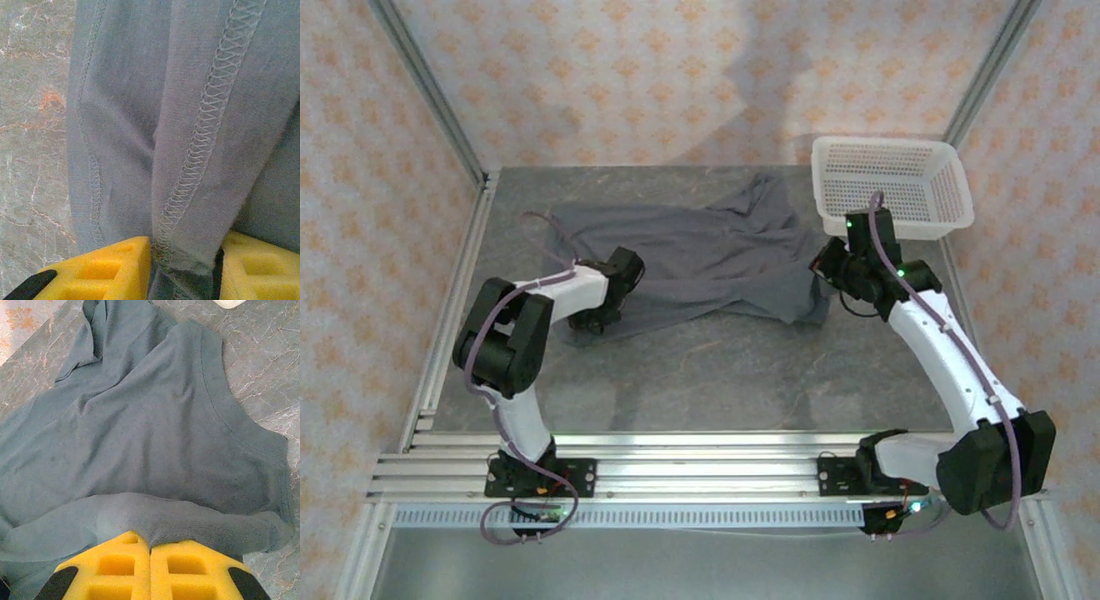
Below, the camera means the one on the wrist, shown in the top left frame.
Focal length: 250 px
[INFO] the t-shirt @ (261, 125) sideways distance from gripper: 2.2 centimeters to the right
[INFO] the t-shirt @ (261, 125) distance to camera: 6.7 centimeters
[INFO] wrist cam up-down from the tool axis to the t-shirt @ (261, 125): 4.9 centimeters up
